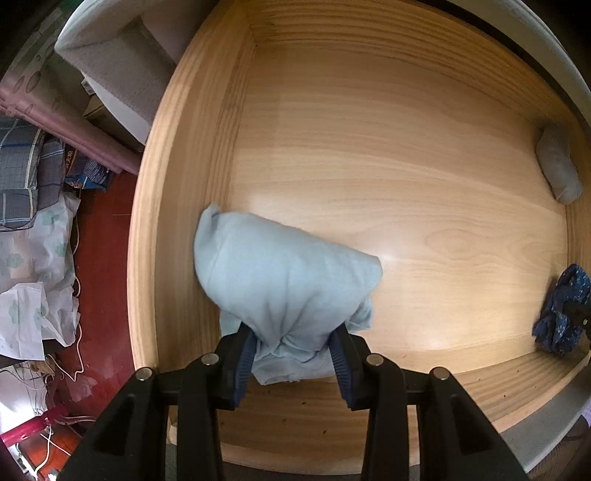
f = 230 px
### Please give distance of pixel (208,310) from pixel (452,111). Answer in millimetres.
257 mm

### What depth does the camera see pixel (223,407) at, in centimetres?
6.5 cm

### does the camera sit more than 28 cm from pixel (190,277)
no

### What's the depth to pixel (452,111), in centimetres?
13.8 cm

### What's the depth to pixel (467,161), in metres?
0.138 m

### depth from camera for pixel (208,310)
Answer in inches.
5.2 in

